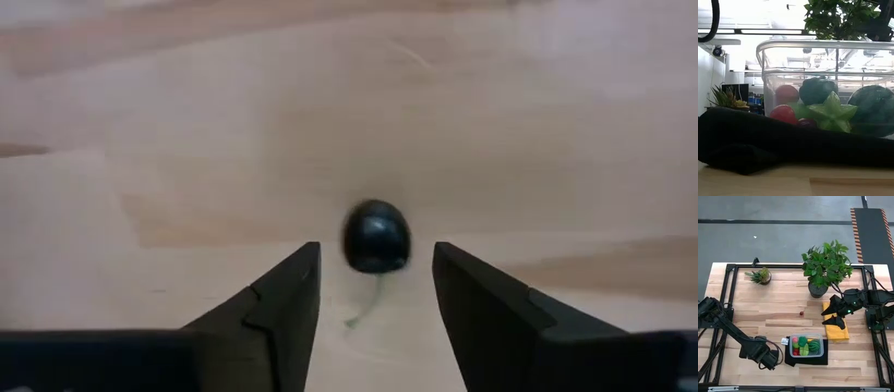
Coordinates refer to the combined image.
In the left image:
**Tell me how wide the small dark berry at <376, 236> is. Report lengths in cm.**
2.4cm

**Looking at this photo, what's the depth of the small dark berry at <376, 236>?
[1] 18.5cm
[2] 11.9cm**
2

